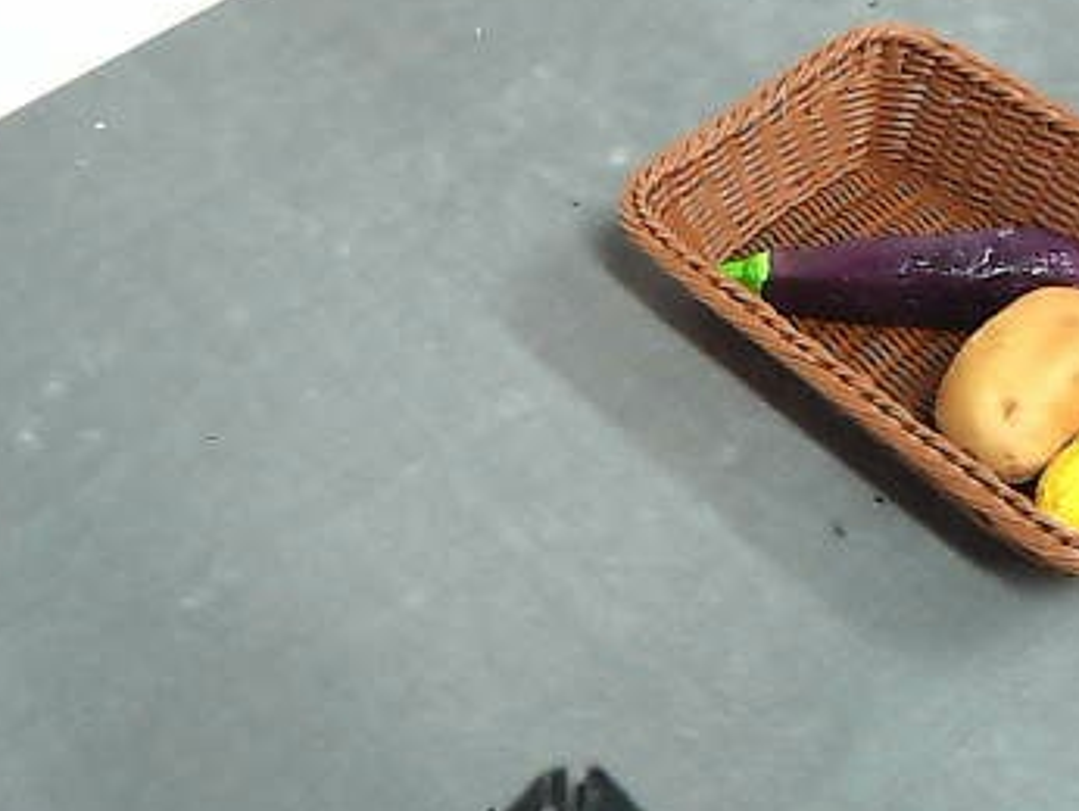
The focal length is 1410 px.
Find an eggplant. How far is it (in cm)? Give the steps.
Position in the image: (924, 272)
Endpoints: (911, 236), (916, 327)
Size in the image = sqrt((916 - 911)^2 + (327 - 236)^2) = 91 px
Actual size: about 4.0 cm
Depth = focal length * actual size / size in the image = 1410 * 4.0 / 91 = 62.0 cm
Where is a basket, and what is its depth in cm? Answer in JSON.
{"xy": [799, 120], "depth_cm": 69.1}
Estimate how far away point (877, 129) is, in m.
0.726
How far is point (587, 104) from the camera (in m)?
0.781
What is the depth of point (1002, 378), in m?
0.570
